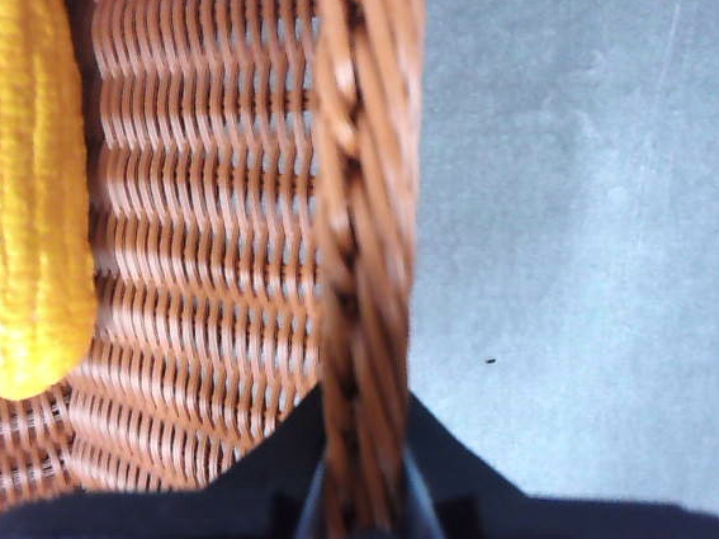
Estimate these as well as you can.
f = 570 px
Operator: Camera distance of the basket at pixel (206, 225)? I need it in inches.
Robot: 7.6
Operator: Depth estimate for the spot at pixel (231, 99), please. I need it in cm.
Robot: 18.4
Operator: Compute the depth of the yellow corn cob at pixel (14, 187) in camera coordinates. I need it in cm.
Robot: 19.8
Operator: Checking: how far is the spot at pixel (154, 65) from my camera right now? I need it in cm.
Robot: 19.8
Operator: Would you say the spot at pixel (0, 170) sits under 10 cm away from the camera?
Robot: nope
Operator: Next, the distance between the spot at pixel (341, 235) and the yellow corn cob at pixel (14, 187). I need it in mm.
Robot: 160
